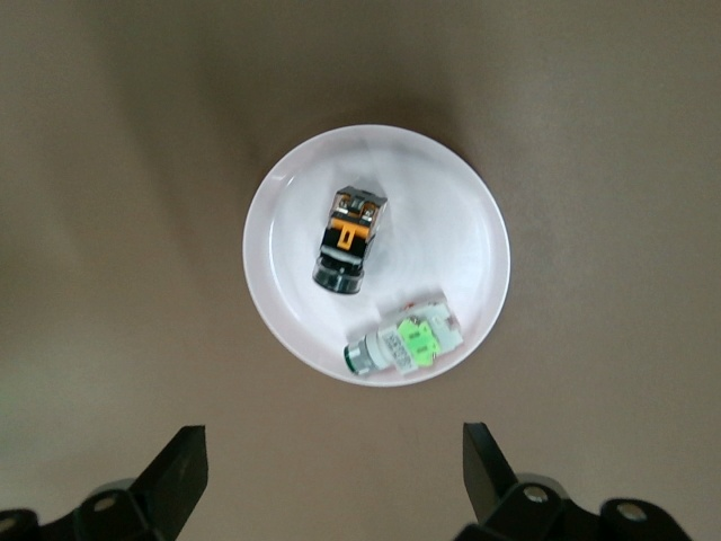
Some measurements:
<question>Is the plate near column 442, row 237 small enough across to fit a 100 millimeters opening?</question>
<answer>No</answer>
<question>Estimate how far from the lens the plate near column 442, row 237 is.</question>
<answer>11.5 inches</answer>
